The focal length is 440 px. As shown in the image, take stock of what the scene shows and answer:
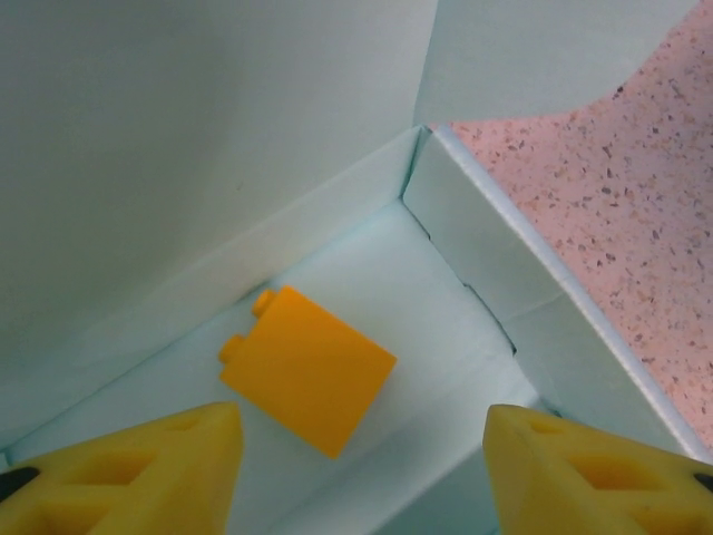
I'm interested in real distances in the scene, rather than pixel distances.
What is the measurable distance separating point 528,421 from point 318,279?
8.0 cm

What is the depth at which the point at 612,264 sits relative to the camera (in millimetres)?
147

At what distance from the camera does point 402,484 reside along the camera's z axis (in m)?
0.13

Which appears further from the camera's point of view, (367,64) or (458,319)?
(458,319)

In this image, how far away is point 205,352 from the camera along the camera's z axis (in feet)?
0.44

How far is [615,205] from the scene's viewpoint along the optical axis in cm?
15.2

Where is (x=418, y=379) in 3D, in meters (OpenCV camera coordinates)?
(0.019, 0.035, 0.135)

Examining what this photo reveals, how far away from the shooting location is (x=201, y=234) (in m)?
0.09

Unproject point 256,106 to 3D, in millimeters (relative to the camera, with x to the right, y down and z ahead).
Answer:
(-15, -25, 67)

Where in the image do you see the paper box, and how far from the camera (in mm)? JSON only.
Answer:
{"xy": [479, 240], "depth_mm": 119}

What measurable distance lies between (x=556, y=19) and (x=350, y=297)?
0.303ft

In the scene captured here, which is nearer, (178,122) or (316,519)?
(178,122)

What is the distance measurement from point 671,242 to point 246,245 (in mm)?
143

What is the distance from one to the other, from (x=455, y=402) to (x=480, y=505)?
1.16 inches

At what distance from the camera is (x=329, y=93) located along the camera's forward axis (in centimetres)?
7.5

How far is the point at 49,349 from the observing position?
0.300 ft

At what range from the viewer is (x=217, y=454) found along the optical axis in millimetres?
80
